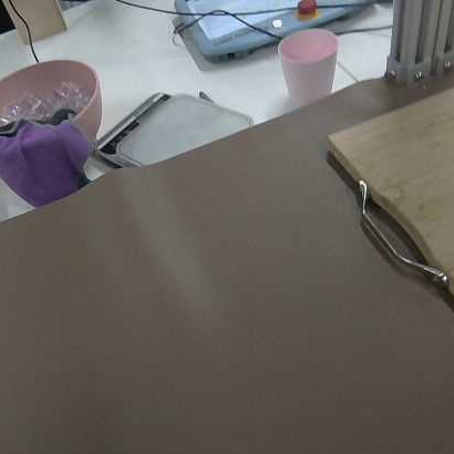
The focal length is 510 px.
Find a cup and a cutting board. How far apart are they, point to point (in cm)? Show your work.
Cup: at (309, 50), depth ≈ 68.4 cm
Cutting board: at (432, 164), depth ≈ 44.0 cm
Difference in the image plane ≈ 17.1 cm
Depth difference = 68.4 - 44.0 = 24.4 cm
Straight-line distance = √(difference in the image plane² + depth difference²) = √(17.1² + 24.4²) = 29.8 cm
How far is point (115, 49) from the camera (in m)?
0.956
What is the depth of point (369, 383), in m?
0.353
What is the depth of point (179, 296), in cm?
43.8
